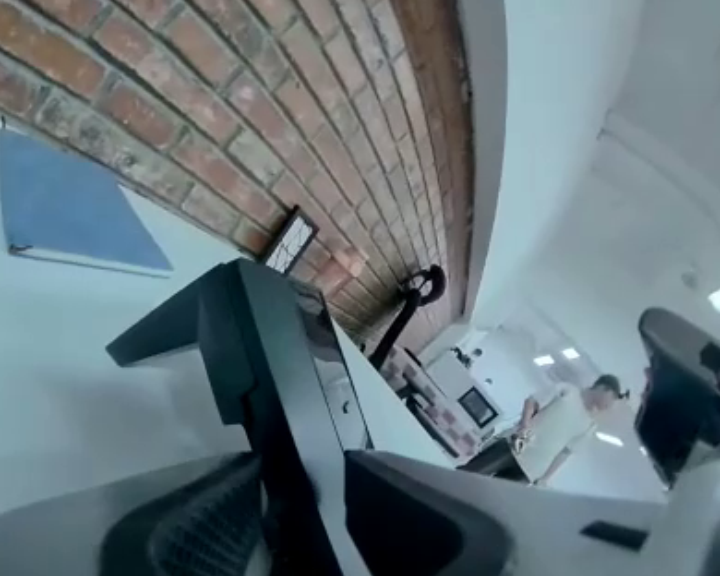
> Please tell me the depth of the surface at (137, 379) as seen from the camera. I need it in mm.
about 124mm
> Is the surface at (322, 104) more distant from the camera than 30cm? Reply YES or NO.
YES
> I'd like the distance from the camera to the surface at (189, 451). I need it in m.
about 0.121m
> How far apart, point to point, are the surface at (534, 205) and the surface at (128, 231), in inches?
about 66.9in
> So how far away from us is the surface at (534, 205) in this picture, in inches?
about 55.0in
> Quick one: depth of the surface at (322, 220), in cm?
about 64.5cm
